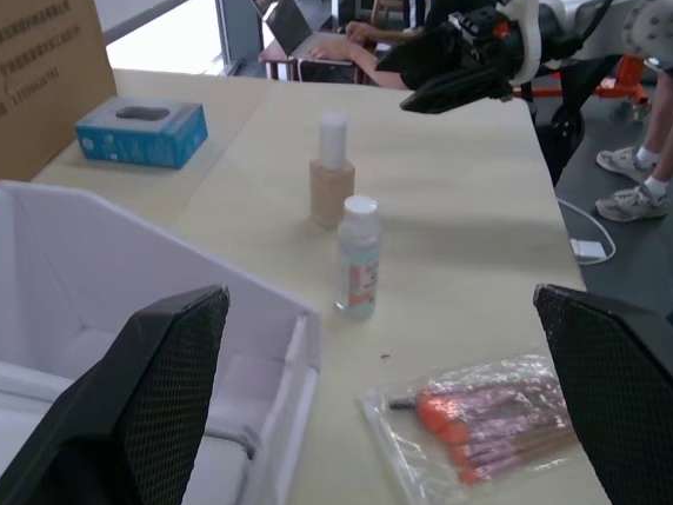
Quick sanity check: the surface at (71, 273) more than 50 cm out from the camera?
no
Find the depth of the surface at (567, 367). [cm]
around 8.7 cm
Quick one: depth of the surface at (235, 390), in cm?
around 30.5 cm
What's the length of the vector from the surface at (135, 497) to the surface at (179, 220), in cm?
around 44.5 cm
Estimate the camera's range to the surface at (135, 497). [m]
around 0.061 m
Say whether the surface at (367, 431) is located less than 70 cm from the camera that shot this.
yes
